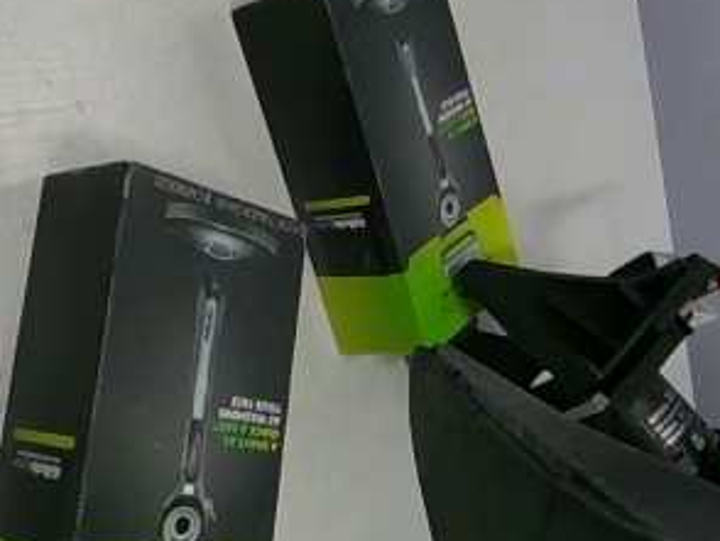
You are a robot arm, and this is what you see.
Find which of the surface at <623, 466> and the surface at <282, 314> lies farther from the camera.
The surface at <282, 314> is the farther one.
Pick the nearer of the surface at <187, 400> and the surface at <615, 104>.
the surface at <187, 400>
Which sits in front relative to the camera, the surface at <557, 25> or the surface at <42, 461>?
Looks like the surface at <42, 461>.
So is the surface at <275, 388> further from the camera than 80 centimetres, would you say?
no
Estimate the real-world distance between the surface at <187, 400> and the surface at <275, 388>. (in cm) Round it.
~5 centimetres
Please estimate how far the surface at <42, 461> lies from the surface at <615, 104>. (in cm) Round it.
Just about 57 centimetres.
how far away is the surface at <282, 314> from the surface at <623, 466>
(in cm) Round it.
29 centimetres or so.
